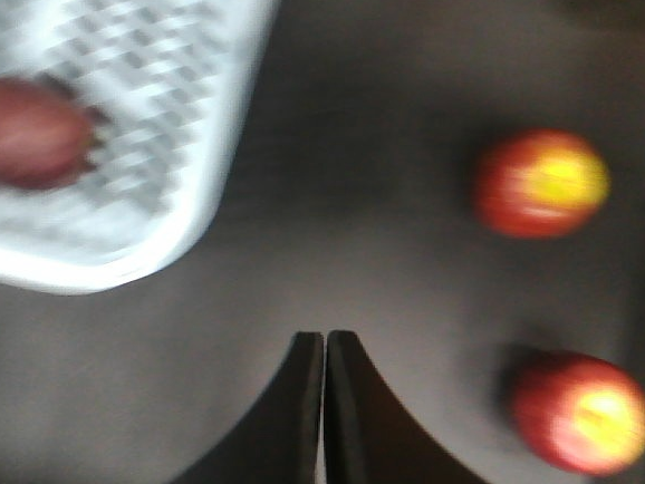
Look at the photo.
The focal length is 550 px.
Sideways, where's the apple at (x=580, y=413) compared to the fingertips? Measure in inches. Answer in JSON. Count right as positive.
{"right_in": 6.4}
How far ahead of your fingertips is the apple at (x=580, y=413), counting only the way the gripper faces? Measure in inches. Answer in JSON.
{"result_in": 7.2}
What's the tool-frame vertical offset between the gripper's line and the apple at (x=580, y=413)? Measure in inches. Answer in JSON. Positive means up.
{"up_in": -6.3}
